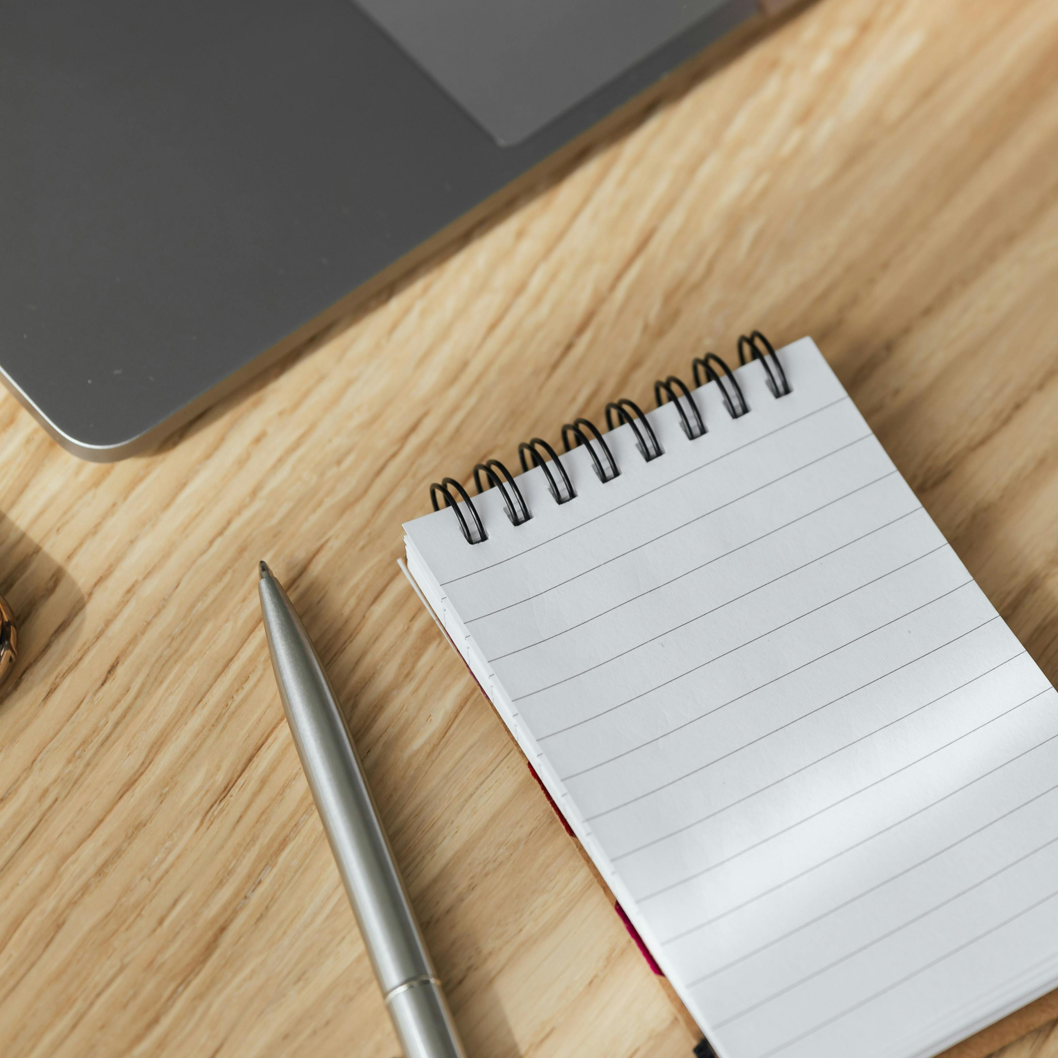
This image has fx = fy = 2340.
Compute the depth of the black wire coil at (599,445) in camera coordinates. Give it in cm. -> Approx. 39.8cm
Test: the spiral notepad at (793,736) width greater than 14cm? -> No
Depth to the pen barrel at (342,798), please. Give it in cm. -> Approx. 37.2cm
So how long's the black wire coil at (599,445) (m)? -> Approx. 0.064m
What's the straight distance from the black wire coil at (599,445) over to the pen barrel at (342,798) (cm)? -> Approx. 7.3cm
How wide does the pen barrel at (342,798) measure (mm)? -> Approx. 8mm
